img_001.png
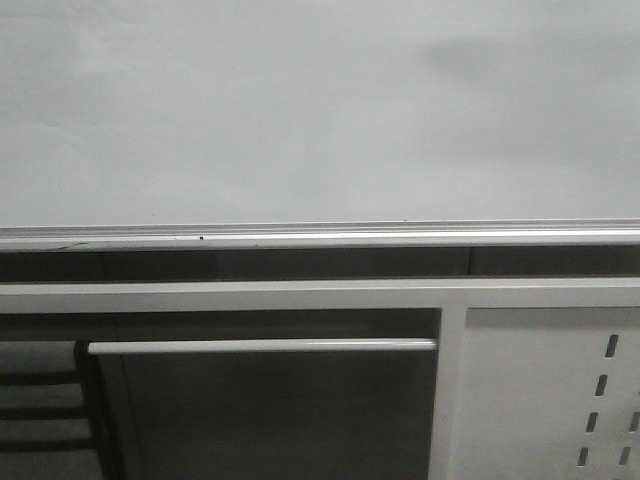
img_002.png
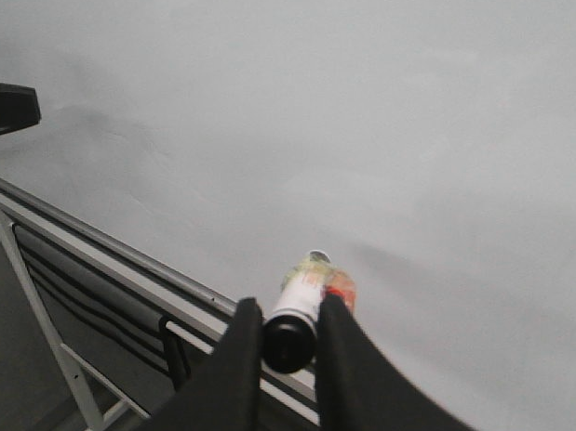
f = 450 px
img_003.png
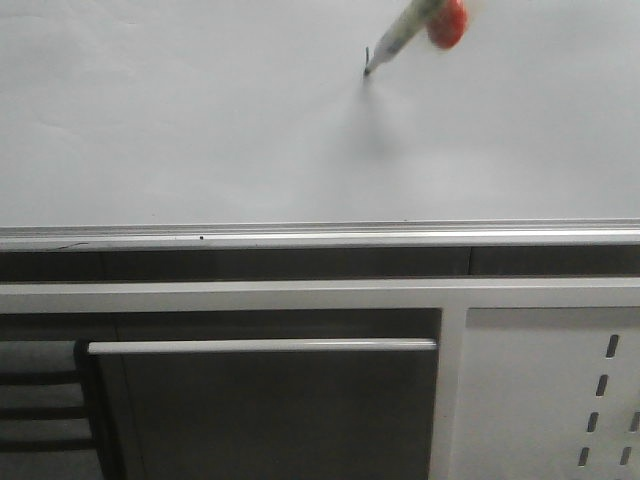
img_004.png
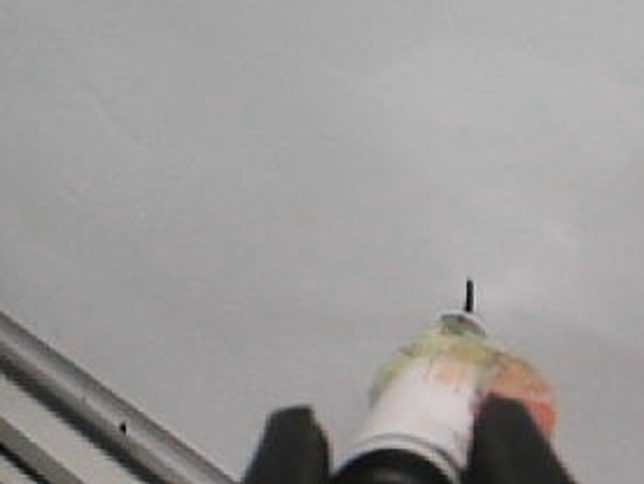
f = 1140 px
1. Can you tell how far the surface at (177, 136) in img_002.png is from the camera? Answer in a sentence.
From the lens, the surface at (177, 136) in img_002.png is about 37.1 cm away.
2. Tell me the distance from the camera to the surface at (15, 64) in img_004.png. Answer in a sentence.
The surface at (15, 64) in img_004.png appears at a camera distance of 32.8 cm.
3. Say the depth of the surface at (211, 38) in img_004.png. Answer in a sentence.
The surface at (211, 38) in img_004.png sits 26.3 cm from the camera.
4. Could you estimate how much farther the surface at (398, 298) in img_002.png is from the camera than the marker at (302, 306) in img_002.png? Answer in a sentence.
Behind the marker at (302, 306) in img_002.png, at a greater camera distance, sits the surface at (398, 298) in img_002.png, by 19.1 cm.
